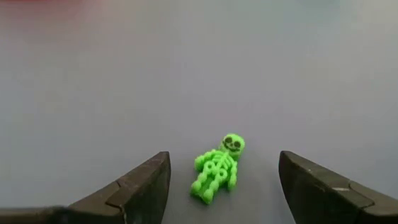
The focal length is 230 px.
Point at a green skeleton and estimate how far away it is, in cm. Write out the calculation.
Pixel: (218, 172)
Endpoints: (208, 204), (222, 140)
Span in pixels = sqrt((222 - 208)^2 + (204 - 140)^2) = 66 px
Actual span: about 3.1 cm
Distance = focal length * actual span / span in pixels = 230 * 3.1 / 66 = 10.8 cm
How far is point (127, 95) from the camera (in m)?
0.138
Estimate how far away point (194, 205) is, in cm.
10.4
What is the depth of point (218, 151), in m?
0.110
